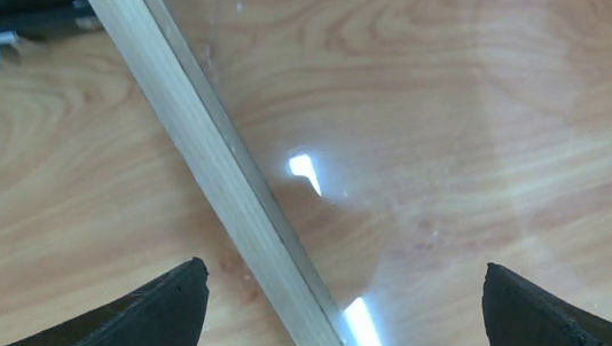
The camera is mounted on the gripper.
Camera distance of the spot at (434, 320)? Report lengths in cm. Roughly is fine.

24 centimetres

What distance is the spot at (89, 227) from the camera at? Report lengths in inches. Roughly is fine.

9 inches

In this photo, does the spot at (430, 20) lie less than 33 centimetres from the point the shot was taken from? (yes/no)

yes

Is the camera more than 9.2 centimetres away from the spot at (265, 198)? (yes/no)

yes

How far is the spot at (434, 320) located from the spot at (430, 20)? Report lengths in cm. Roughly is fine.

14 centimetres

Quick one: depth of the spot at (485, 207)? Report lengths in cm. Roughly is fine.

23 centimetres

